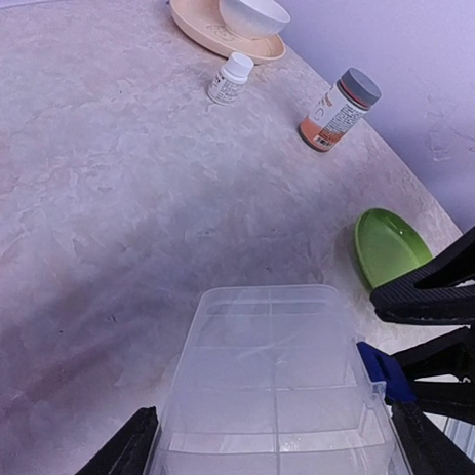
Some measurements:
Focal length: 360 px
Someone sees this photo directly on a screen. Which half, left or right, should they look at to find the grey cap seen at 357,82?
right
Scanning the photo from left to right, which object comes up first: the small white bottle seen at 227,84 or the grey cap seen at 357,82?
the small white bottle
If the gripper needs to retreat from the small white bottle seen at 227,84, does it go left or right from the camera's viewpoint?
right
